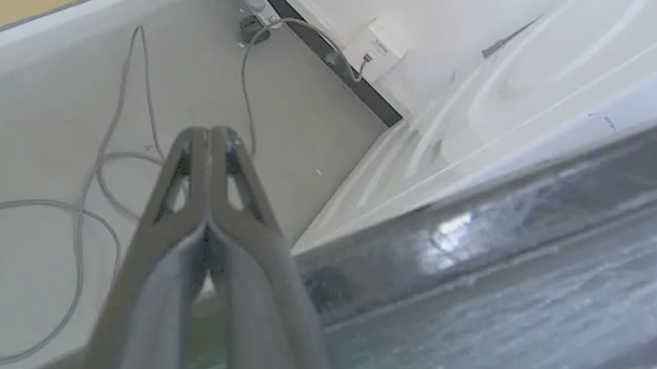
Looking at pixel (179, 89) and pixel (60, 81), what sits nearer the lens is pixel (60, 81).
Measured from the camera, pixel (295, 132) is 104.4 cm away.
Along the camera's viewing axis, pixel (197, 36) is 101.8 cm out.
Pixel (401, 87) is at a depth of 112.6 cm.
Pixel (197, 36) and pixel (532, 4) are 60.9 cm apart.
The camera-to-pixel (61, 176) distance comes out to 72.7 cm.
